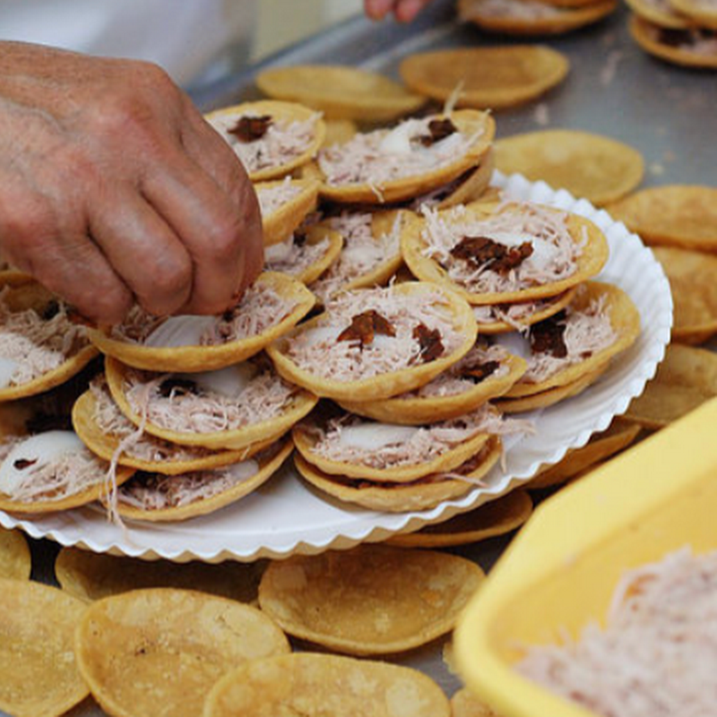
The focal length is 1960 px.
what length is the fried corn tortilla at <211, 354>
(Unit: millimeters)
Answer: Around 68 mm long.
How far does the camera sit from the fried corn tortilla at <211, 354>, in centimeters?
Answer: That's 61.5 cm.
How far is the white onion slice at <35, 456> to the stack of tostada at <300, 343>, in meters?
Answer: Just about 0.094 m.
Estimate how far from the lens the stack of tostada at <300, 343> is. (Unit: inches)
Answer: The camera is 25.0 in from the stack of tostada at <300, 343>.
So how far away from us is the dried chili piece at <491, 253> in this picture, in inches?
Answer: It's about 26.0 in away.
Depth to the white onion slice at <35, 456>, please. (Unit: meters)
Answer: It's roughly 0.640 m from the lens.
